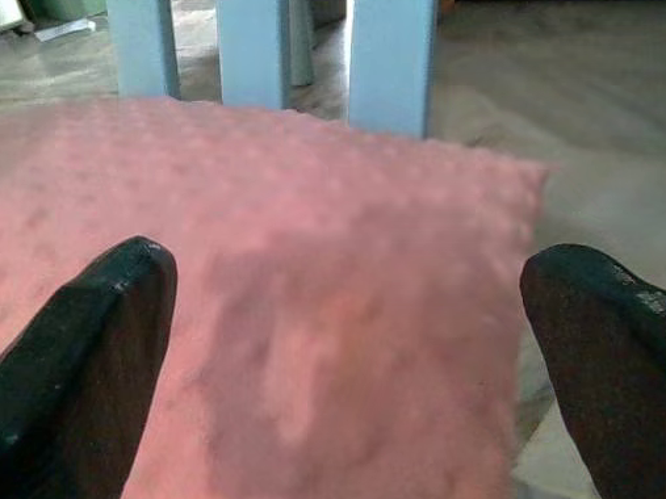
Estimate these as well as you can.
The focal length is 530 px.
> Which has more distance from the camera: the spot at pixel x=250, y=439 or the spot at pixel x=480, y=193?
the spot at pixel x=480, y=193
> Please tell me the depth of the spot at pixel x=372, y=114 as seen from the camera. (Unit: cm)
31.0 cm
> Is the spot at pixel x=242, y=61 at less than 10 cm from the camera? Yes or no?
no
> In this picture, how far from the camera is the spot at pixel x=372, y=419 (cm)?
15.3 cm
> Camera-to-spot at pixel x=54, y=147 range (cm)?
25.7 cm
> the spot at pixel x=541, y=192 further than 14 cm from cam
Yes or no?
yes
